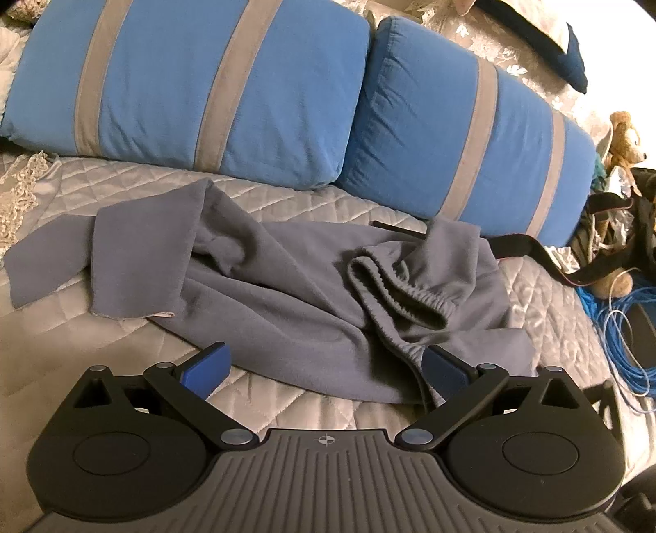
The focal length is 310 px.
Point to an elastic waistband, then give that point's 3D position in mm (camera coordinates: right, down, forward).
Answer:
(436,317), at (107, 40, 278)

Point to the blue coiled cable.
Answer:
(623, 328)

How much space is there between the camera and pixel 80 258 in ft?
0.739

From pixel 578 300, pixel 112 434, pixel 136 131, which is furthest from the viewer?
pixel 578 300

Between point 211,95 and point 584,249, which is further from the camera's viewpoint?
point 584,249

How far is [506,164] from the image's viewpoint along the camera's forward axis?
0.446 meters

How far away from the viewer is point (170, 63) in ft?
0.933

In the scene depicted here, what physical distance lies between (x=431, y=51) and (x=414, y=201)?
25.6 cm

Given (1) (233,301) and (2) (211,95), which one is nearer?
(1) (233,301)

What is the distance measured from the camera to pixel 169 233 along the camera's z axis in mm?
253

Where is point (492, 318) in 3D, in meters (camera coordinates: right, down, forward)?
(0.196, 0.049, 0.317)

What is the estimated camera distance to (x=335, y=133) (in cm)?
40.3

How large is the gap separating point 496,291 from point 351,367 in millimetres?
204

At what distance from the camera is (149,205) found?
263 mm

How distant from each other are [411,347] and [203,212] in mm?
243

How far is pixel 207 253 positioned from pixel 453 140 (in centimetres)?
39.9

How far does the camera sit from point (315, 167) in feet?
1.362

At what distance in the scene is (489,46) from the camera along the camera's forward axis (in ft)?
1.395

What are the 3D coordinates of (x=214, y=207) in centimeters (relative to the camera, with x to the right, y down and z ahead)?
(-11.7, -7.2, 29.9)

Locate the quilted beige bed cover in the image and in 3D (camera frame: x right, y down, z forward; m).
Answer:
[79, 367], at (-0.189, 0.070, 0.169)
